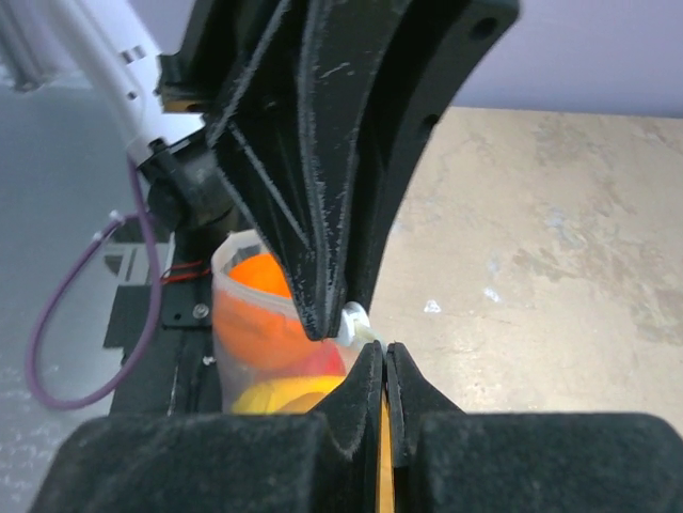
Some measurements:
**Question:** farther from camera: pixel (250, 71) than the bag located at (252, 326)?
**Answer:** nope

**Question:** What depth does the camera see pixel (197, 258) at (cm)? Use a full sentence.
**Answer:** Along the camera's viewing axis, pixel (197, 258) is 47.7 cm out.

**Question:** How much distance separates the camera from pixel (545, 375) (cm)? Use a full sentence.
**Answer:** Pixel (545, 375) has a depth from the camera of 43.8 cm.

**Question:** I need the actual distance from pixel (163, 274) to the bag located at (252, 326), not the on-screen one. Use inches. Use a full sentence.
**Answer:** The actual distance between pixel (163, 274) and the bag located at (252, 326) is close to 10.1 in.

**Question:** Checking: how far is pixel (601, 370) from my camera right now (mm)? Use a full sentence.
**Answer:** From the viewpoint of this photo, pixel (601, 370) is 443 mm away.

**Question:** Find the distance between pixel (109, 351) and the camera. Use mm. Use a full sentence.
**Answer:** Looking through the camera, pixel (109, 351) is about 434 mm away.

